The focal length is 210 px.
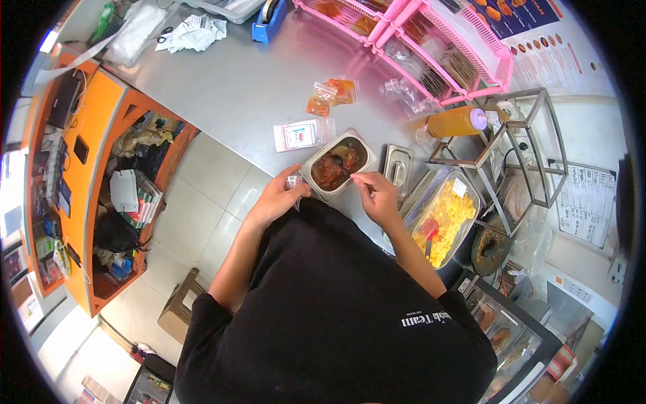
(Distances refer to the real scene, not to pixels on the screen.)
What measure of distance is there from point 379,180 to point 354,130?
162 millimetres

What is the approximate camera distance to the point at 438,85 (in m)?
0.52

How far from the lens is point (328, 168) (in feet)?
1.86

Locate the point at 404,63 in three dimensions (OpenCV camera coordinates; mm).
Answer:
(302, -487, 537)

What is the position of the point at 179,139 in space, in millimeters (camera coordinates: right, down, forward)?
(-938, -455, 1135)

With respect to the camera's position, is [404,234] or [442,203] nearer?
[404,234]

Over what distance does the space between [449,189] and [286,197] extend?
49.6 cm

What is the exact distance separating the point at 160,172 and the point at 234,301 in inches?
54.09

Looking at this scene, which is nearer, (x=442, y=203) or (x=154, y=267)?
(x=442, y=203)

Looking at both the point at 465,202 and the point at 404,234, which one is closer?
the point at 404,234

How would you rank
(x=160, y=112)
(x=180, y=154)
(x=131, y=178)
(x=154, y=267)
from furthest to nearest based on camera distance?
(x=154, y=267)
(x=180, y=154)
(x=131, y=178)
(x=160, y=112)

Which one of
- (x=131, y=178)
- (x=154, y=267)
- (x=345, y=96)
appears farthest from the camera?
(x=154, y=267)

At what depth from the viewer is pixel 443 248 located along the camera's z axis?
56.6 cm

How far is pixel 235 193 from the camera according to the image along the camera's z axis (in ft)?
4.79

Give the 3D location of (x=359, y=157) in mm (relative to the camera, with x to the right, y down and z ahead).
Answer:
(121, -137, 571)

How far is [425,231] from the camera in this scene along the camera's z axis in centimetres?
55.7

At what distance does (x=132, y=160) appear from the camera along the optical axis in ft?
3.84

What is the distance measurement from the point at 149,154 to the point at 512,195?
2266 millimetres

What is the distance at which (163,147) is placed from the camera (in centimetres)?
116.1

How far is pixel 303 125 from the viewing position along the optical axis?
54.4 centimetres

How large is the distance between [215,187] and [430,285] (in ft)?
4.99

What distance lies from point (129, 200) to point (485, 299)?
215.7 centimetres

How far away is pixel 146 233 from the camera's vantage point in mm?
1298
